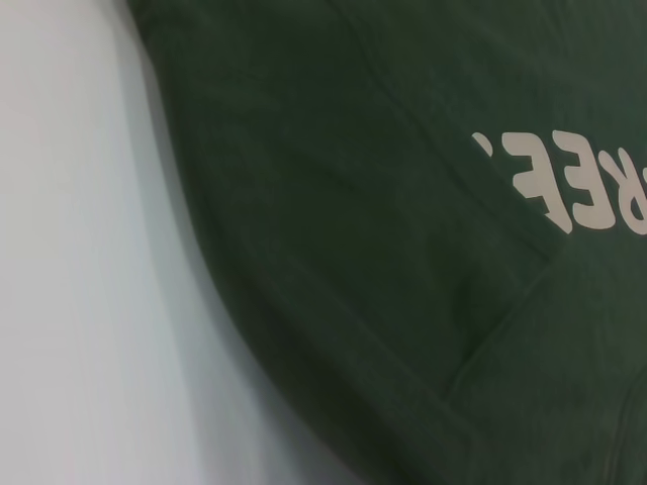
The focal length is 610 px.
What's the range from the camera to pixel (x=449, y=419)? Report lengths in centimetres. Around 21.5cm.
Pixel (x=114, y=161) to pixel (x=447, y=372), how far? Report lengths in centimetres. ~13.3cm
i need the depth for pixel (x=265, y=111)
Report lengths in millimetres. Around 212mm.
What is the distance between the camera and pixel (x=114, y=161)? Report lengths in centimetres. That's 18.3cm.
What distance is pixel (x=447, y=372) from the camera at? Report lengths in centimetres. About 22.1cm.
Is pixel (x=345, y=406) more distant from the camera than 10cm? Yes.
